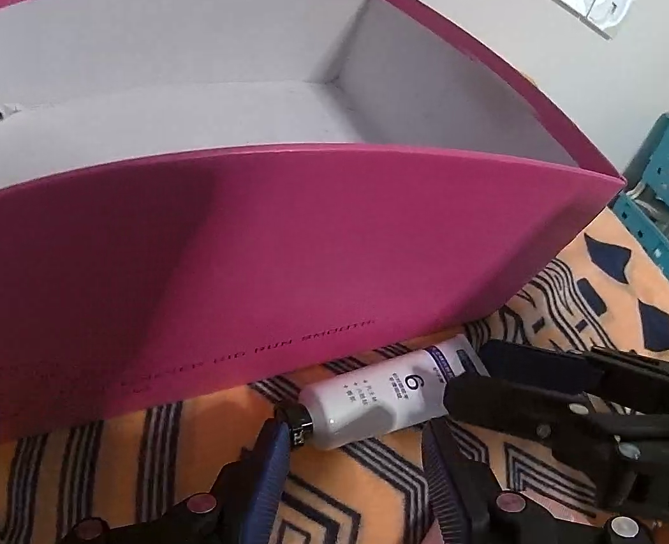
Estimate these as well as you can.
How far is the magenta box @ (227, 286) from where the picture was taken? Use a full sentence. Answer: The picture puts the magenta box @ (227, 286) at a depth of 0.084 metres.
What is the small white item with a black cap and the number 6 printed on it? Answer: A squeeze tube
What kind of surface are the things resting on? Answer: They are resting on an orange cloth with dark striped and geometric patterns.
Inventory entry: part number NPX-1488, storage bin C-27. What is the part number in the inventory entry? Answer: NPX-1488
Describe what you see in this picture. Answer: A large pink open box with a pale interior stands on a patterned orange cloth. A white tube with a black cap lies in front of it, with black gripper parts around it. A pale wall and something teal can be seen in the background.
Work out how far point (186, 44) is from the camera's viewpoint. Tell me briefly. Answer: The depth of point (186, 44) is 0.224 metres.
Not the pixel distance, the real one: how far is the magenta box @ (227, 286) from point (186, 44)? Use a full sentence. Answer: The vector from the magenta box @ (227, 286) to point (186, 44) has a length of 0.228 metres.
